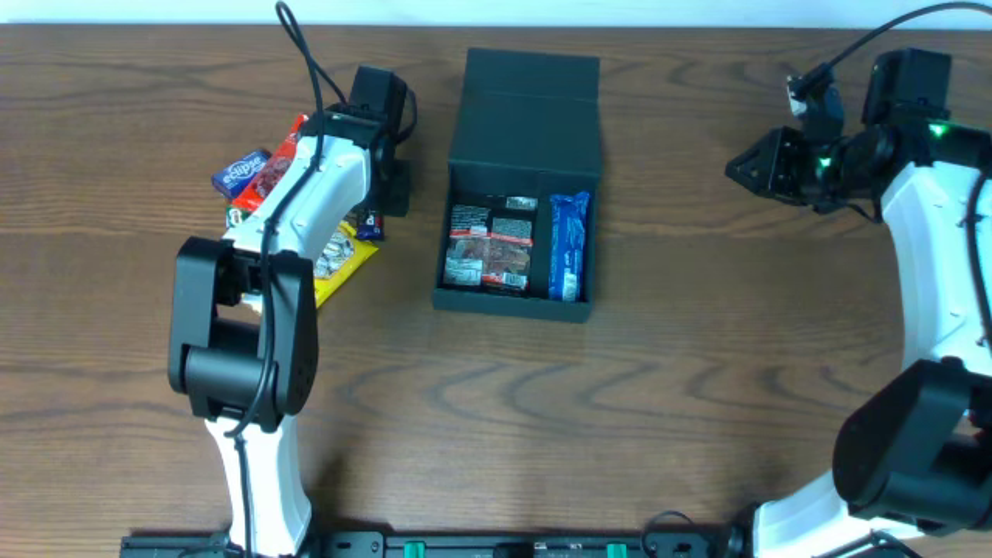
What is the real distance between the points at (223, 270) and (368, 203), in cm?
32.4
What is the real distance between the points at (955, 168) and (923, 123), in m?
0.047
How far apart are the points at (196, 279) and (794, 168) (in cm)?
55.3
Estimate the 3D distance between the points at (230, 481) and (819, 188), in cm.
60.1
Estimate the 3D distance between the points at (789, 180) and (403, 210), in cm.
43.0
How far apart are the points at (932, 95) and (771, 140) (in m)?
0.141
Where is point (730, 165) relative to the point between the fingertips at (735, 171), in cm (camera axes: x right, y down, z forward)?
-0.8, -0.6, -0.9
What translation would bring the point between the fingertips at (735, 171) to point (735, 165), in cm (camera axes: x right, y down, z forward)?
-0.6, -0.4, -1.7
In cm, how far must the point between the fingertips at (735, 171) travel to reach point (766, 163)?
7.8
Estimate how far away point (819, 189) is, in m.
0.681
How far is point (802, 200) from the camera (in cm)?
71.6
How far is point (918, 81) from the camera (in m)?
0.599
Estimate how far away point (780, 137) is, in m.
0.691
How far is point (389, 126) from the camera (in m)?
0.756
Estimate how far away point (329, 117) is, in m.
0.679
